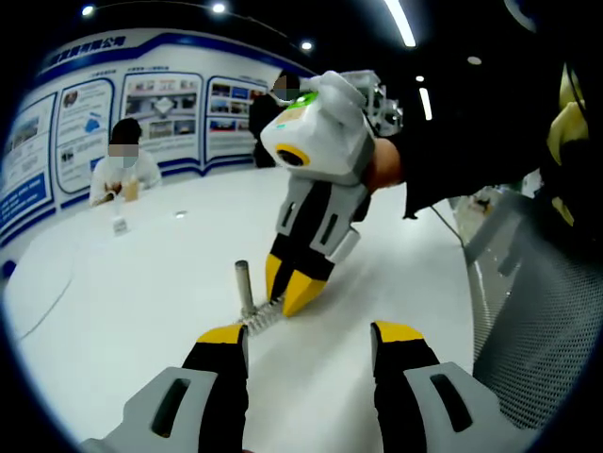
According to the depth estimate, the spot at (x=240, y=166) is 2.39 metres from the camera.
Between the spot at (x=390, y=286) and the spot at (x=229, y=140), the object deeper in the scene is the spot at (x=229, y=140).
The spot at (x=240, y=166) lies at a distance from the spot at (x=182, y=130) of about 0.93 metres.
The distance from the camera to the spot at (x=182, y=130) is 1.62 metres.
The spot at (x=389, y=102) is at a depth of 2.35 metres.
